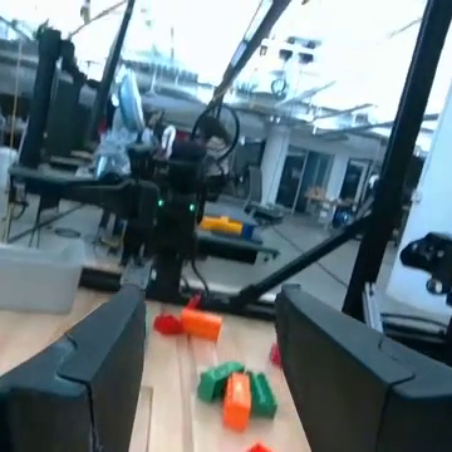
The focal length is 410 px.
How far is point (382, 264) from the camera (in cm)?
79.5
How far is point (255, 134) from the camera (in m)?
4.85
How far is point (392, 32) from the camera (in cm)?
432.3
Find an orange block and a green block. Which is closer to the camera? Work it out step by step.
Orange block: at (200, 322), depth ≈ 63.4 cm
Green block: at (214, 378), depth ≈ 46.5 cm
Comparison: 46.5 < 63.4
Answer: green block
